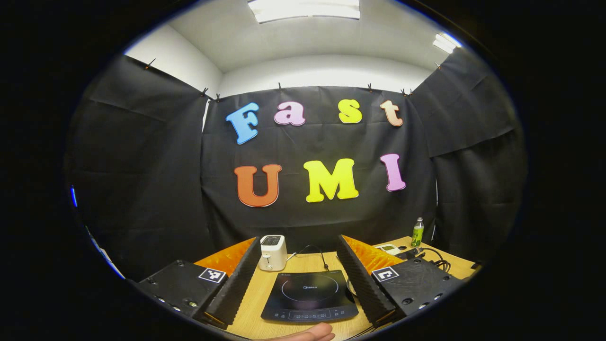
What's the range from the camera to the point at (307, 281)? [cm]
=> 43.2
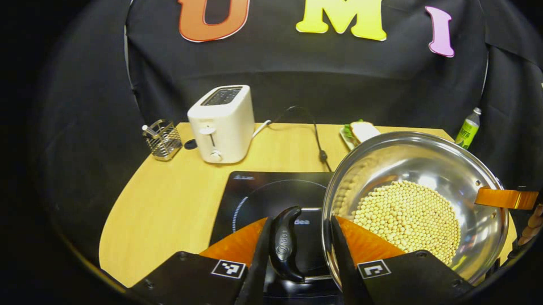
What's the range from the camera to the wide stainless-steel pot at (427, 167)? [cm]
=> 19.5
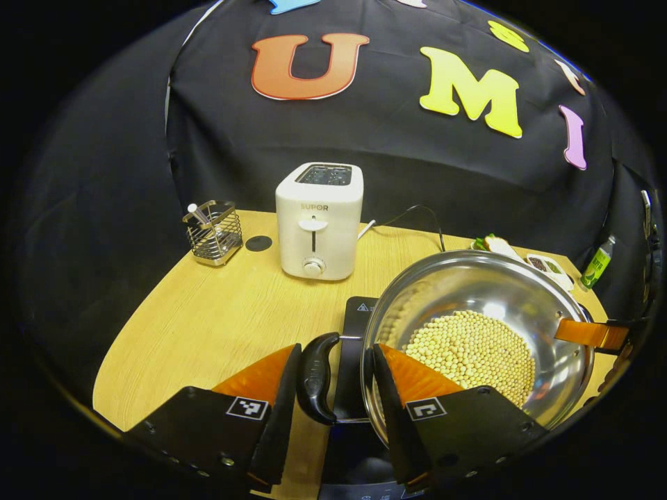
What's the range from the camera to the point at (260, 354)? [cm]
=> 21.8
